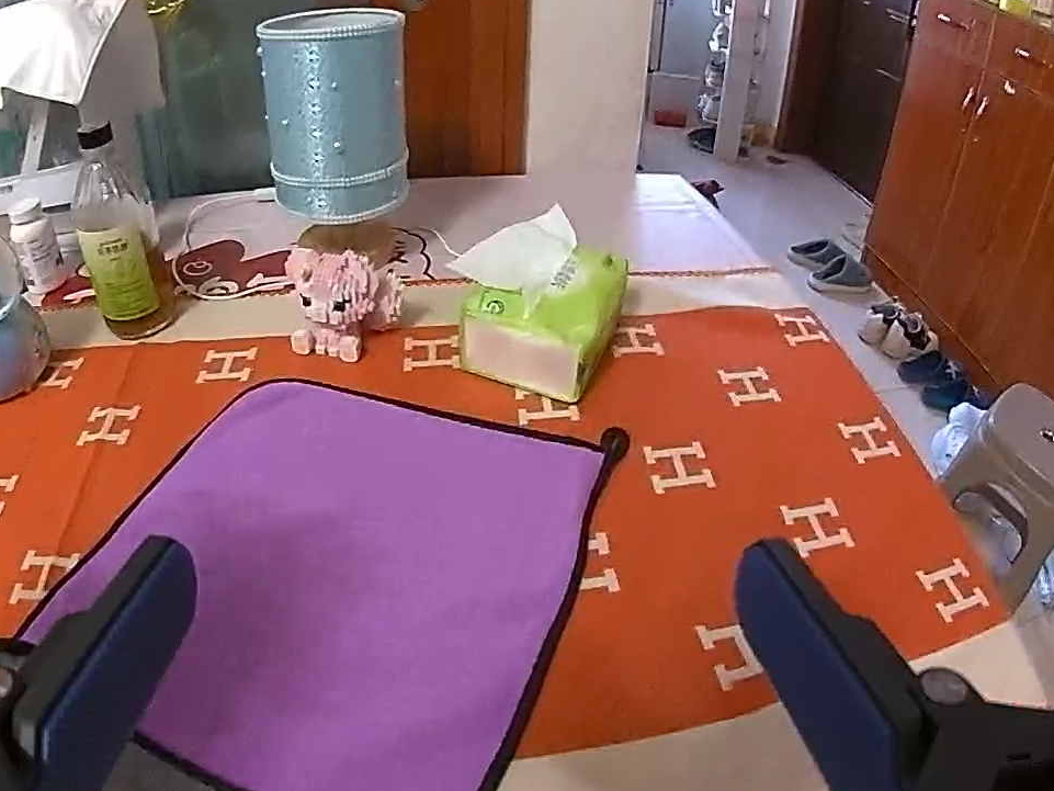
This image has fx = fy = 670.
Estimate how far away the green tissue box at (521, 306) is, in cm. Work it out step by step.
Real size ≈ 10.8 cm
Edges: (473, 290), (609, 335)
Apparent size = sqrt((609 - 473)^2 + (335 - 290)^2) = 143 px
Distance = focal length * real size / apparent size = 670 * 10.8 / 143 = 50.6 cm
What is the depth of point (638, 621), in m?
0.356
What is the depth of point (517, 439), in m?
0.466
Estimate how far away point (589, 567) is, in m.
0.389
